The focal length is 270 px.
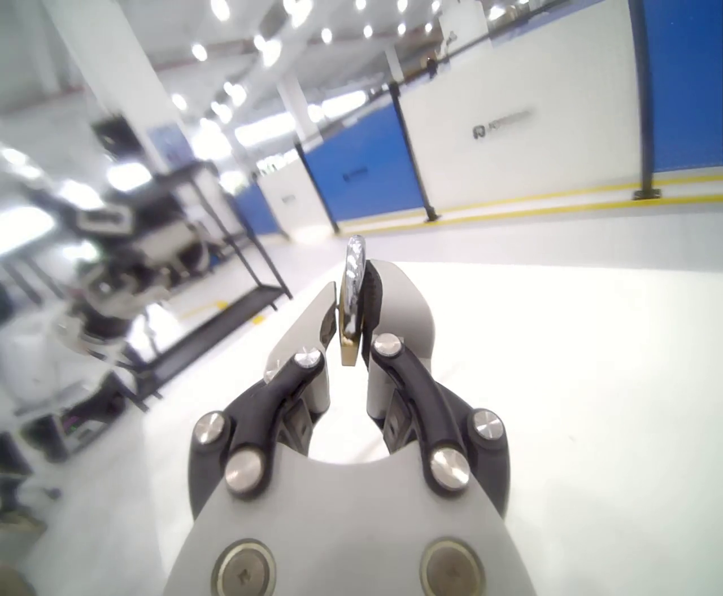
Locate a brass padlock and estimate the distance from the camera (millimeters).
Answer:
(349, 343), 114 millimeters

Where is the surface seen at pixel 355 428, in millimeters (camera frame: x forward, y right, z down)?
(308, -5, 161)

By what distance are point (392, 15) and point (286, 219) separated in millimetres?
3729

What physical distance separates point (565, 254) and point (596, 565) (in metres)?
1.541

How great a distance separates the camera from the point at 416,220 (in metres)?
2.727

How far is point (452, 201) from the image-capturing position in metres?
2.385

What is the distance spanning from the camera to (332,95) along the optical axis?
196.93 inches

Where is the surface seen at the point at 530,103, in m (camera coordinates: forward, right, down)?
(1.607, 1.051, -1.140)

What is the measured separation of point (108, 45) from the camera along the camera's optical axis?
1827 mm

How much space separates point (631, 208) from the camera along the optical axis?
1.398 meters

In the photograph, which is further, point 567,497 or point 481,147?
point 481,147

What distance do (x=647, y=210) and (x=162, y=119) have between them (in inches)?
141.80

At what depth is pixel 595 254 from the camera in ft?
4.132

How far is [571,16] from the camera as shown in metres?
1.246

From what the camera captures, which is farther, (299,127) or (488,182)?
(299,127)

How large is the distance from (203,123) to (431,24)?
4.193 meters

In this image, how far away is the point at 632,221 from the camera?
1307 millimetres

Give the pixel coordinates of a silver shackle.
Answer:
(356, 264)
